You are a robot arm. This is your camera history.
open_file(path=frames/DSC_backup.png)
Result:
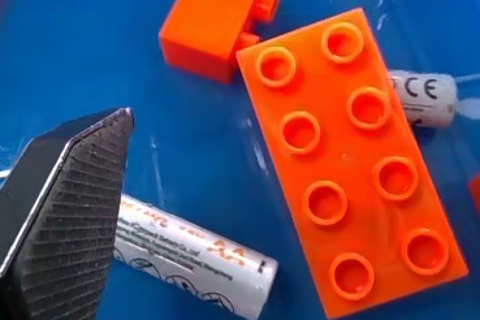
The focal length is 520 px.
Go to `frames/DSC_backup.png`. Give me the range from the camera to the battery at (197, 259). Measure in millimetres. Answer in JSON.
{"result_mm": 104}

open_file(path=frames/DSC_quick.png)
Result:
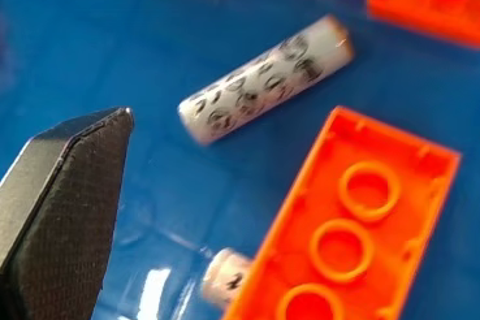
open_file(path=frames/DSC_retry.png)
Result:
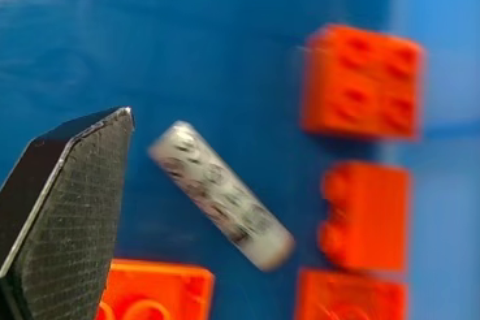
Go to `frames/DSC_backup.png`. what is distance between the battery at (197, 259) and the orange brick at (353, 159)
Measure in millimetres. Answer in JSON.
{"result_mm": 38}

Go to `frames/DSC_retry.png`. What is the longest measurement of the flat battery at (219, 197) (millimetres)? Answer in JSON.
{"result_mm": 48}

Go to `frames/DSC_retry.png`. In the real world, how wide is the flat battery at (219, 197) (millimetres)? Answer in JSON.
{"result_mm": 13}

